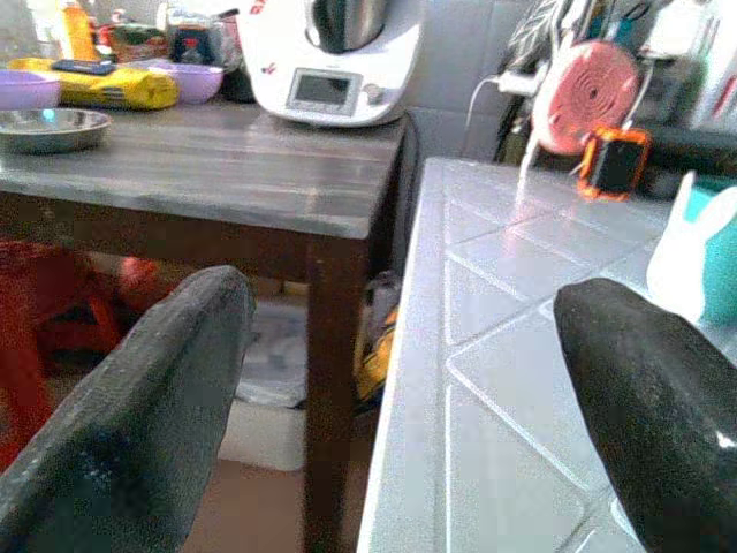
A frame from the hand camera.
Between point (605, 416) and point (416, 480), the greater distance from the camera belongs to point (416, 480).
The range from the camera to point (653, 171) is 621 mm.
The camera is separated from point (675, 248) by 326 mm.
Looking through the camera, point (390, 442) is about 211 mm away.
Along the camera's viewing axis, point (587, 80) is 626 mm out.
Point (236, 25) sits 1001 mm from the camera.
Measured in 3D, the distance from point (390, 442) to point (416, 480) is 22 mm.
